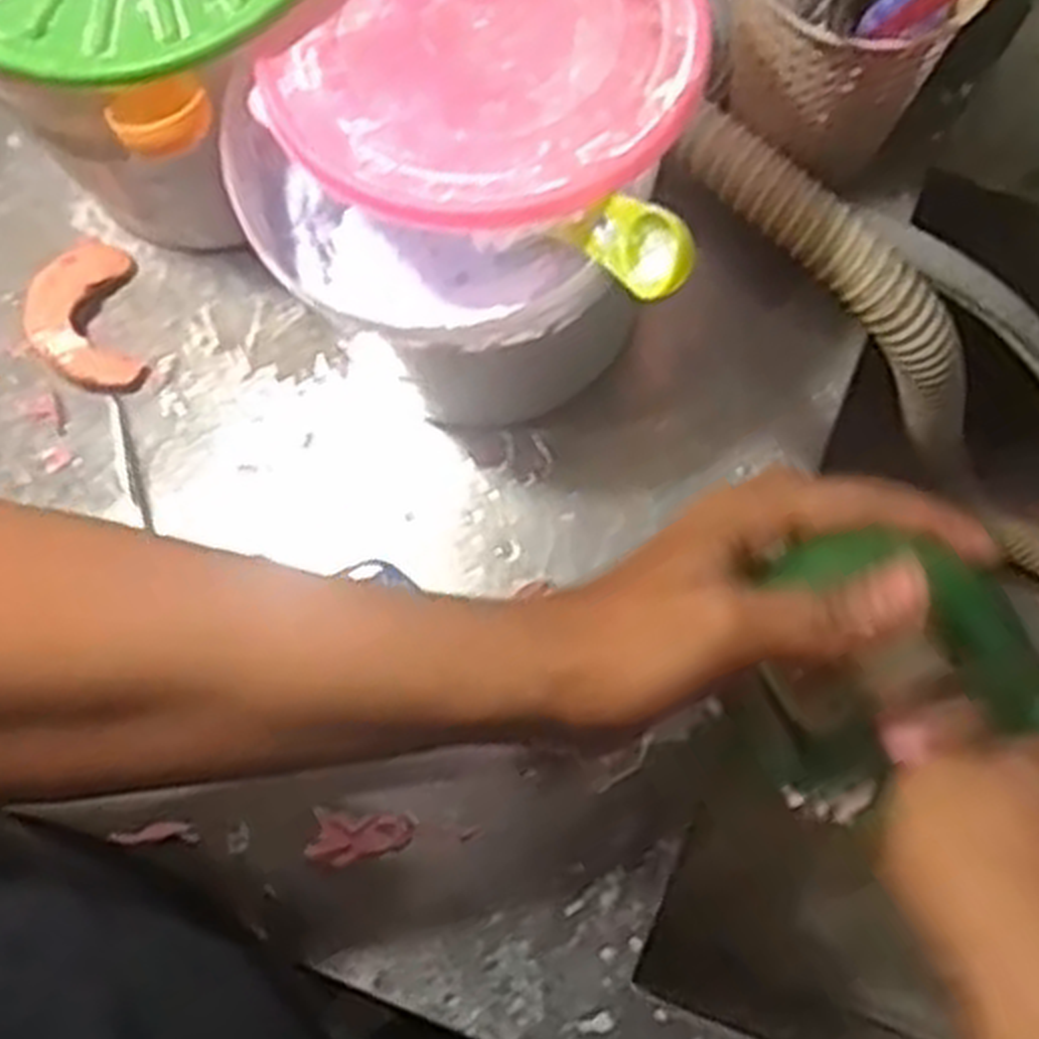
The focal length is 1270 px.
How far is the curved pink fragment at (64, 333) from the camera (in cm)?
60.2
